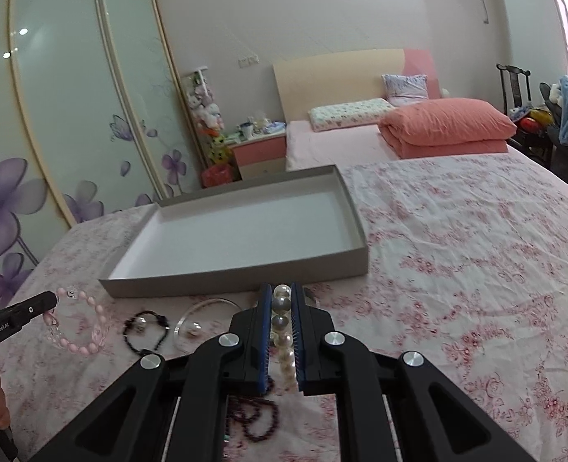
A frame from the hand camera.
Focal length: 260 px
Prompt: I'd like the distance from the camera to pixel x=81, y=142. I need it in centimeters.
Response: 94.4 cm.

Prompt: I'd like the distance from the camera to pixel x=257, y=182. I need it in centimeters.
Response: 40.4 cm.

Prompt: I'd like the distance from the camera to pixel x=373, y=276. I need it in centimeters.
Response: 23.1 cm.

